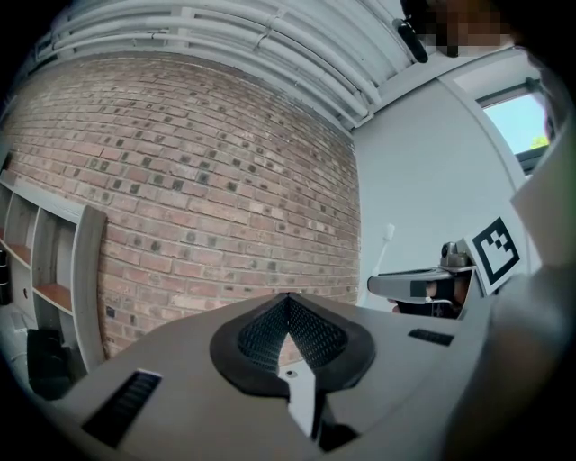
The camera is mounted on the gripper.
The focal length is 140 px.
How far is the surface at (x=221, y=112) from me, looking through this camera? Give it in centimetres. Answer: 52.1 cm
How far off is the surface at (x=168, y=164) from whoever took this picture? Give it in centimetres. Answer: 39.4 cm
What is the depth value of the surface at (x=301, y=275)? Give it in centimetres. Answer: 63.3 cm
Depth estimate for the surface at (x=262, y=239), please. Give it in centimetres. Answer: 55.9 cm
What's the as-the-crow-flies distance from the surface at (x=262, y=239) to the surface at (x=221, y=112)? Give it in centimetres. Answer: 66.6 cm
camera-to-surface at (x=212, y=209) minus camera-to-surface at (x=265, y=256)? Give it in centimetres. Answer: -8.4 cm
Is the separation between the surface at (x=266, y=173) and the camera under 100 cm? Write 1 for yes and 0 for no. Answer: 1
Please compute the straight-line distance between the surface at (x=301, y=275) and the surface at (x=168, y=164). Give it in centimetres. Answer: 74.3 cm
